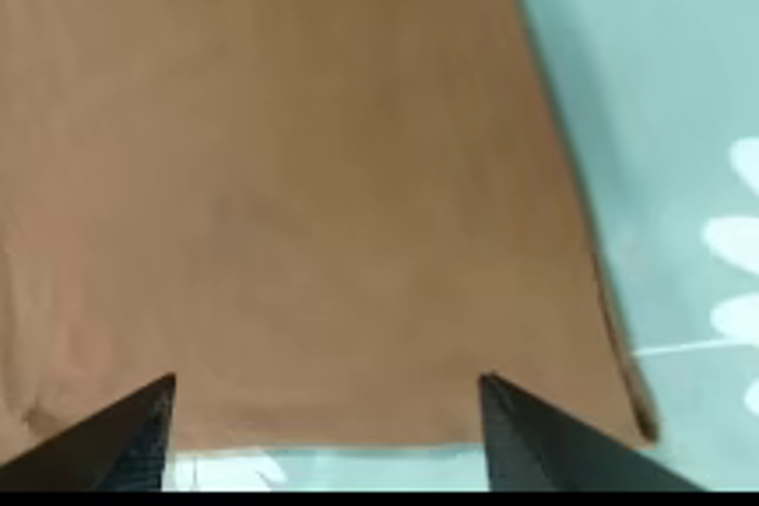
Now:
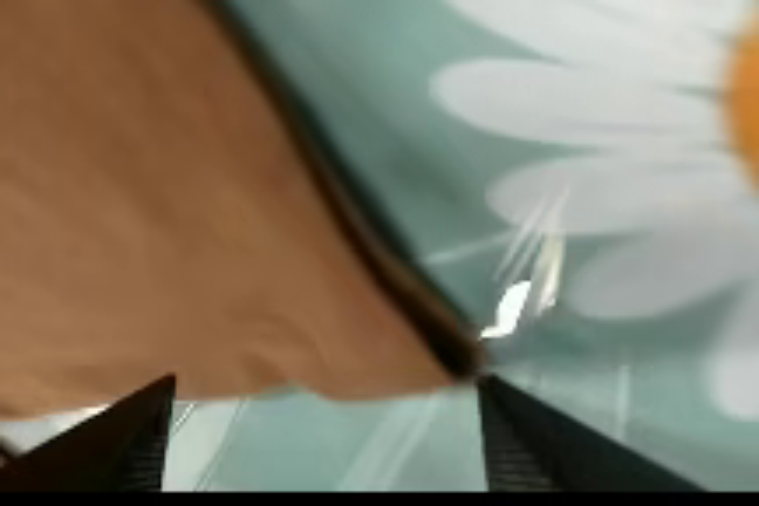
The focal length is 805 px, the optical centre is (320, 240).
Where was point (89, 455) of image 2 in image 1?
on the gripper
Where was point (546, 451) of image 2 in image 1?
on the gripper
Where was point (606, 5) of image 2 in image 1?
out of view
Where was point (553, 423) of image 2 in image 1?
on the gripper
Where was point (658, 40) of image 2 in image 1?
out of view
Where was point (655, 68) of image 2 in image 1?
out of view
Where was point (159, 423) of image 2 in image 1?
on the gripper
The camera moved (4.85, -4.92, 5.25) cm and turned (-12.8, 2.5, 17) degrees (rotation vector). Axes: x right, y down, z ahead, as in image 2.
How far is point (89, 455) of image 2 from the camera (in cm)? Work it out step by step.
In image 1: it moves with the camera, so can't triangulate
Depth ≈ 14.4 cm
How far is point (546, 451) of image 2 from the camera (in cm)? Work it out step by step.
In image 1: it moves with the camera, so can't triangulate
Depth ≈ 15.5 cm
